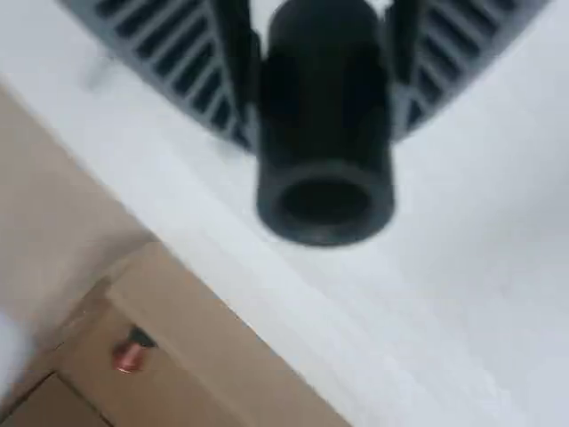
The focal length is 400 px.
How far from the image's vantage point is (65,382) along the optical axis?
27.8 cm

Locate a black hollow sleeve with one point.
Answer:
(324,133)

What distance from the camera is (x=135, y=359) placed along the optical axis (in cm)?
29.5

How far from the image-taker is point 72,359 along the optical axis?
0.287 metres

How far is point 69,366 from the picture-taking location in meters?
0.284

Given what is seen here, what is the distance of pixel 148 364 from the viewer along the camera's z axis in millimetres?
295

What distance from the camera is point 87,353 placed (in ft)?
0.955
